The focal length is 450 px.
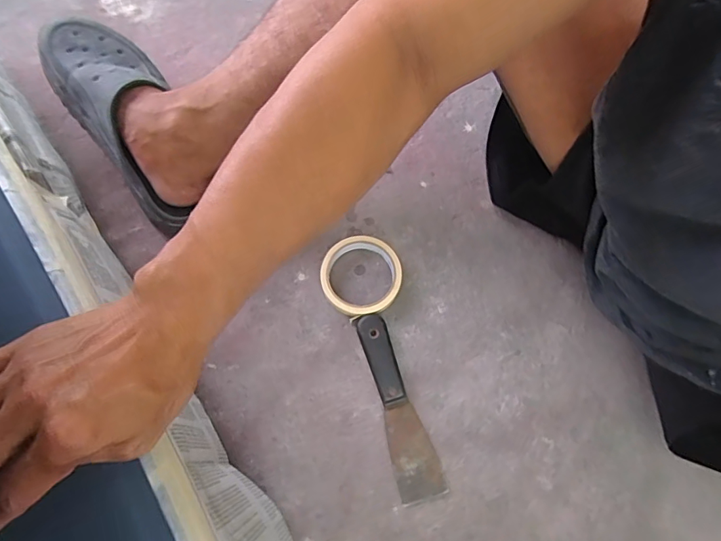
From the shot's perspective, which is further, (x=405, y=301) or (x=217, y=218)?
(x=405, y=301)

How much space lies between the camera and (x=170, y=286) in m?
0.26

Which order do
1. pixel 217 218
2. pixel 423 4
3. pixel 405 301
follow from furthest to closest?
pixel 405 301, pixel 217 218, pixel 423 4

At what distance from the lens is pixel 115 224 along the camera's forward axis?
1.830 feet

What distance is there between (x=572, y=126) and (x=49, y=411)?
17.46 inches

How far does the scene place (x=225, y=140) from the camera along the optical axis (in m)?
0.48

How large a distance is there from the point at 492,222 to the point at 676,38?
33.7 centimetres

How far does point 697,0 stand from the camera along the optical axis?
0.707ft

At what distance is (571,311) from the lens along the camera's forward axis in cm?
53.4

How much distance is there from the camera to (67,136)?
59.4 cm

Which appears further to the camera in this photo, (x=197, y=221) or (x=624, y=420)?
(x=624, y=420)

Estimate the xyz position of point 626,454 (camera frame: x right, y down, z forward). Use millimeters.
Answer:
(290, 201, 484)

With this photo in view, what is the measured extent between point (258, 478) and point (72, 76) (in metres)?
0.48

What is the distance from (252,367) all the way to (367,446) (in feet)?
0.50

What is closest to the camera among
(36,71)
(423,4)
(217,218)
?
(423,4)

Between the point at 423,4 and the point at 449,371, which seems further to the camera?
the point at 449,371

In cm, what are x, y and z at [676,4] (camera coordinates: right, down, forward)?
(15.8, -13.3, 22.6)

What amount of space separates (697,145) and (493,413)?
333mm

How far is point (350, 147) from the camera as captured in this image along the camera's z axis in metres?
0.27

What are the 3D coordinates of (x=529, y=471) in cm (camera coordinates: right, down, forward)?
(18.0, 21.3, 47.1)

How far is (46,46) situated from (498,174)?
0.55m

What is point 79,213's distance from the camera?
0.46m

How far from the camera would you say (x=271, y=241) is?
10.60 inches
